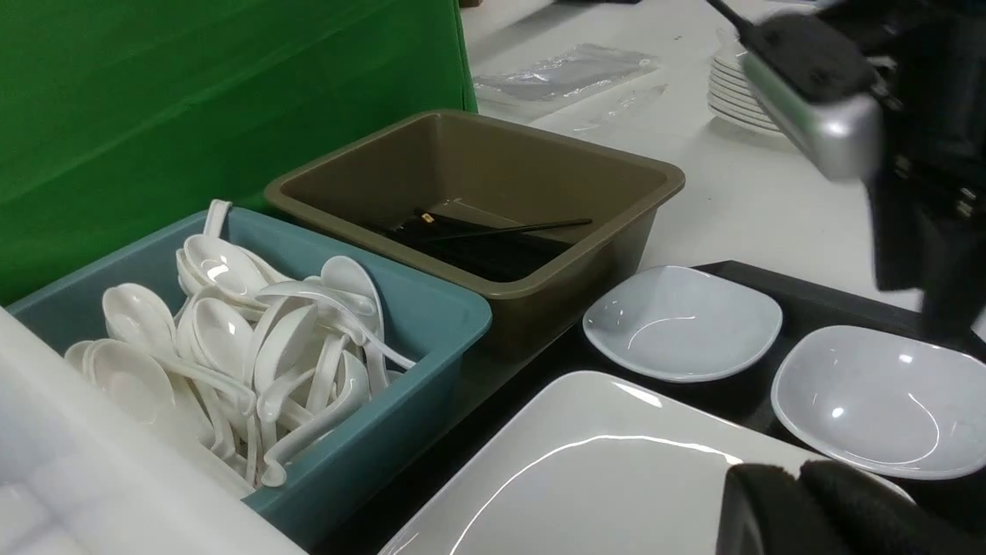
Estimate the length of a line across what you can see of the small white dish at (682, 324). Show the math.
Real size ≈ 12.8 cm
Edge pixels: (599, 300), (764, 352)
Apparent size = sqrt((764 - 599)^2 + (352 - 300)^2) = 173 px
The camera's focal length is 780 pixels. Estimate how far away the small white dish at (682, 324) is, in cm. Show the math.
Depth = focal length * real size / apparent size = 780 * 12.8 / 173 = 57.7 cm
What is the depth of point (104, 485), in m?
0.369
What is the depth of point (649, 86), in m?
1.095
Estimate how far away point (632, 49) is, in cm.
123.1
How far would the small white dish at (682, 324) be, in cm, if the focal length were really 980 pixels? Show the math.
Depth = focal length * real size / apparent size = 980 * 12.8 / 173 = 72.5 cm
